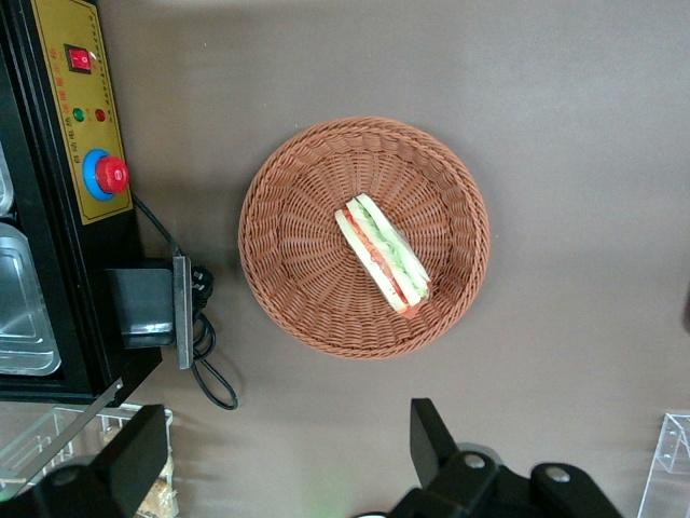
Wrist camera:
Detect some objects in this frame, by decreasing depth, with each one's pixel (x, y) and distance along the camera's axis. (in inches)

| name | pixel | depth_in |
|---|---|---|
| brown wicker basket | [298, 266] | 21.5 |
| clear plastic container | [28, 346] | 19.4 |
| sandwich | [398, 273] | 17.3 |
| clear plastic container | [7, 192] | 16.9 |

